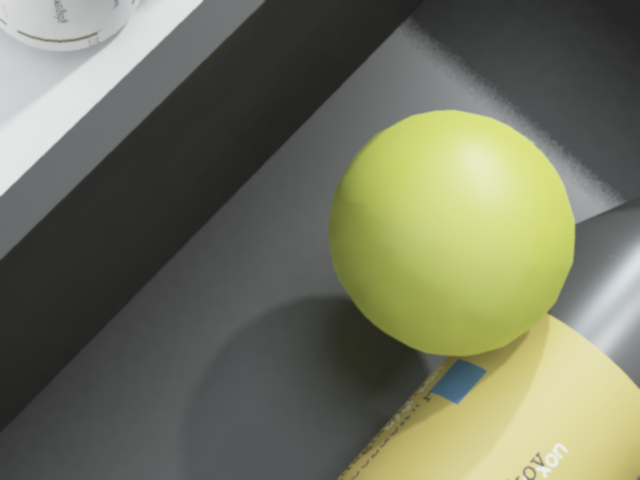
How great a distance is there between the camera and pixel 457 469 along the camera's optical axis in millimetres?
497

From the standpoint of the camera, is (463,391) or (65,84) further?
(65,84)

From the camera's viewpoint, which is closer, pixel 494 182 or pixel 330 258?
pixel 494 182

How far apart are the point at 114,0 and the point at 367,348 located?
0.160m

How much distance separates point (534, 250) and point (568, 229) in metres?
0.020

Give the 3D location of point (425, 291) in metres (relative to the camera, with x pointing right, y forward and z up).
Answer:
(0.032, 0.476, -0.016)

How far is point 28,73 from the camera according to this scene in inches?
23.75

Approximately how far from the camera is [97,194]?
43.9cm

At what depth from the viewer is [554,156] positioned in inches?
23.97

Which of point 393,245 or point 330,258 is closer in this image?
point 393,245

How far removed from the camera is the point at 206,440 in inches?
22.31

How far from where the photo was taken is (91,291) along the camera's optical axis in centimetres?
51.8

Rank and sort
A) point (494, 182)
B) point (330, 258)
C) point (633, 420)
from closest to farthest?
point (494, 182) < point (633, 420) < point (330, 258)

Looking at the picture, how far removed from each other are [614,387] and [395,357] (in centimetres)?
10.0

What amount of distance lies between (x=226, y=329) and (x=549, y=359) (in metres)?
0.130

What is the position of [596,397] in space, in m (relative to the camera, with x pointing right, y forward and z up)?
(0.090, 0.506, -0.051)

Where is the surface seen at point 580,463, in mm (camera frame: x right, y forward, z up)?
(84, 503, -72)

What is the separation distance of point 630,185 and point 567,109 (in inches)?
1.53

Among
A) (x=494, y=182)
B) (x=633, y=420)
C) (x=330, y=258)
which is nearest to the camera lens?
(x=494, y=182)

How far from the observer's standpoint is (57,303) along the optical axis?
492mm

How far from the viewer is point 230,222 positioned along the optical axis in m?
0.590

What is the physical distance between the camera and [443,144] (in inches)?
18.89

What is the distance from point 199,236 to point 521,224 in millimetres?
157
